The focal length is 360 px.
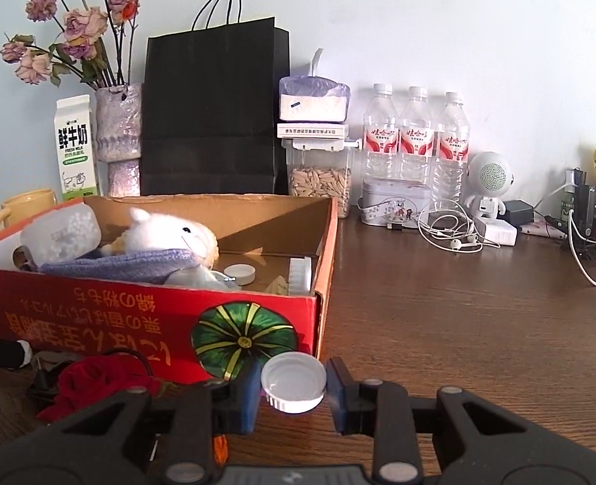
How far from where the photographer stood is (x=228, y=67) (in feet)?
1.77

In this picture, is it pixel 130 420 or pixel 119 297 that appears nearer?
pixel 130 420

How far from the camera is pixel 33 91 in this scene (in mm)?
736

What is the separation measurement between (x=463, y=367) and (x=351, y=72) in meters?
0.54

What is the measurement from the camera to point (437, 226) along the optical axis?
531 mm

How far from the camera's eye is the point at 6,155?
0.82 metres

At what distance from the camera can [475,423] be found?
0.07 metres

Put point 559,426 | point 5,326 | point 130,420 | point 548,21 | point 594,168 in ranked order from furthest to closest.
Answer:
point 594,168 → point 548,21 → point 5,326 → point 559,426 → point 130,420

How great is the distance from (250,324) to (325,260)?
0.06 metres

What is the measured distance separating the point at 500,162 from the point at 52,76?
829 mm

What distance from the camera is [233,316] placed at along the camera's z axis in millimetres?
179

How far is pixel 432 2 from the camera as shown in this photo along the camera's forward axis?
52.4 cm

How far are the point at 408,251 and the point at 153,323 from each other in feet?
1.11

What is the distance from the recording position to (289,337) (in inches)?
7.09

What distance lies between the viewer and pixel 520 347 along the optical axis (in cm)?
24.6

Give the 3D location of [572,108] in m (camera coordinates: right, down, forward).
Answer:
(0.531, -0.279, 0.523)

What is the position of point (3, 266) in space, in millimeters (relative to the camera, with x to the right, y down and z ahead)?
(-296, 15, 276)

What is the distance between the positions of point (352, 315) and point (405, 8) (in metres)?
0.57

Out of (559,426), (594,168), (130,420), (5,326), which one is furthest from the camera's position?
(594,168)

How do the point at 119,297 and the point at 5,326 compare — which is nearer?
the point at 119,297

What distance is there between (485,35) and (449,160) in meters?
0.26

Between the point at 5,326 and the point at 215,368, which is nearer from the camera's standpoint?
the point at 215,368

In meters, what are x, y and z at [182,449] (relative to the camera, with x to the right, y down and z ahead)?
(-0.022, 0.039, 0.058)
